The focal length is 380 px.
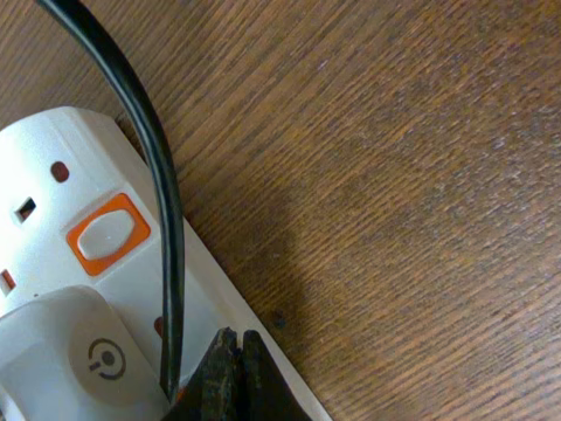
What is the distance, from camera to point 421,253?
0.106 m

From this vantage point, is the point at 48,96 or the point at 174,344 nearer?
the point at 174,344

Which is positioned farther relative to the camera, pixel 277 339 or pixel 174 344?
pixel 277 339

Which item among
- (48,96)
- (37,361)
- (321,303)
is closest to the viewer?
(37,361)

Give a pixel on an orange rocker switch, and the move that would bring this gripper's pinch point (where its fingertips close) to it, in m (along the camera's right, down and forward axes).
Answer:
(109, 229), offset (-0.039, -0.029, 0.009)

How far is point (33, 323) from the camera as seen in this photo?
7.6cm

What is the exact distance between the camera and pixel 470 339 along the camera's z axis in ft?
0.342

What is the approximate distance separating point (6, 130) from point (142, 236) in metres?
0.056

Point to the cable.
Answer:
(156,150)

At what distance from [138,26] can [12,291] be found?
0.316 feet

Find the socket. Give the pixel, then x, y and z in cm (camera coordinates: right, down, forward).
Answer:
(47,222), at (-6.9, 0.4, 10.5)

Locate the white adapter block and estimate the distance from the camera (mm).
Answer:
(47,363), 72 mm

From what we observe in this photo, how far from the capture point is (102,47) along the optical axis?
0.083 metres

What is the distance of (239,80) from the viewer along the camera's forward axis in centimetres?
11.7

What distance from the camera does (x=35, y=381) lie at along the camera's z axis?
0.230 ft

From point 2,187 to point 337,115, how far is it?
0.335ft

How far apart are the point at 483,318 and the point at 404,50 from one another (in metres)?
0.073

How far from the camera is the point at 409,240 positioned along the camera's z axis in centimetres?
10.7

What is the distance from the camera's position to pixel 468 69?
101 millimetres

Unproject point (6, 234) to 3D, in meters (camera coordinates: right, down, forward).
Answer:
(-0.084, 0.007, 0.107)

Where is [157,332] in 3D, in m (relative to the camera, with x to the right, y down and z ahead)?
(-0.033, 0.033, 0.099)
